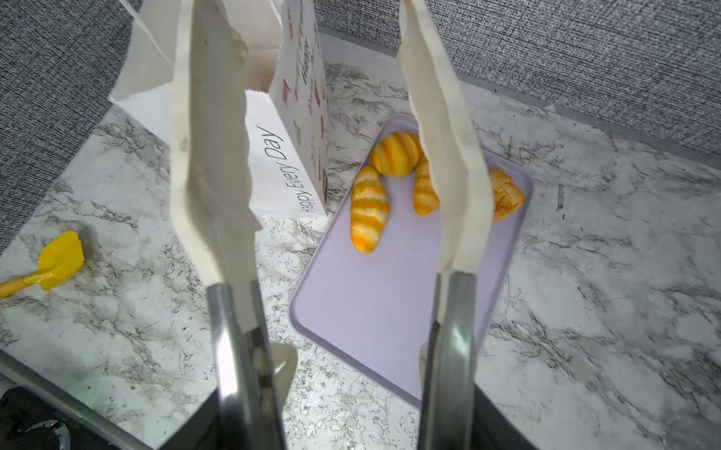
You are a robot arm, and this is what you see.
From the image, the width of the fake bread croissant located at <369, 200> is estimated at 5.9 cm.
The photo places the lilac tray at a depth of 37.8 cm.
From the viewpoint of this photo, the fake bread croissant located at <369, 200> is 38.2 cm away.
